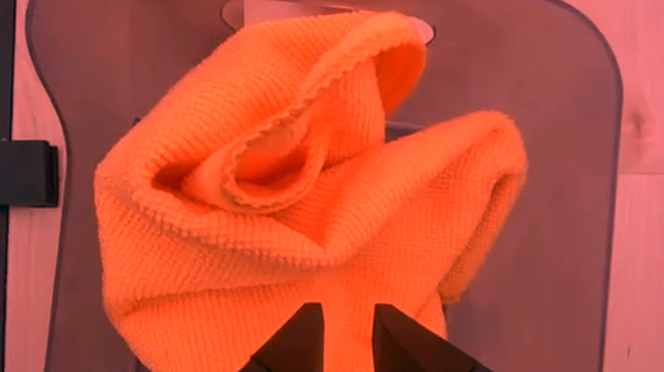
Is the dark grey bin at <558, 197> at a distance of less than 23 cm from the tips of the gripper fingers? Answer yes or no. Yes
